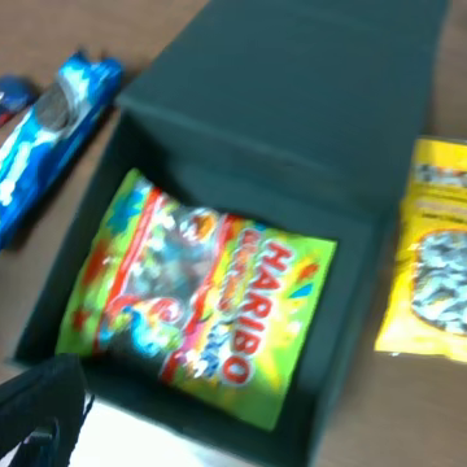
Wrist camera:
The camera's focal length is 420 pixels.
> Looking at this photo, what's the depth of the blue Oreo packet near column 29, row 162? Roughly is fine.
13 in from the camera.
> For the next grasp on the yellow candy packet near column 455, row 317, shift left or shift right?
Confirmed: right.
> Along the approach direction, how far must the gripper still advance to reach the gummy packet near column 192, row 302? Roughly is fine.
7 in along the approach axis.
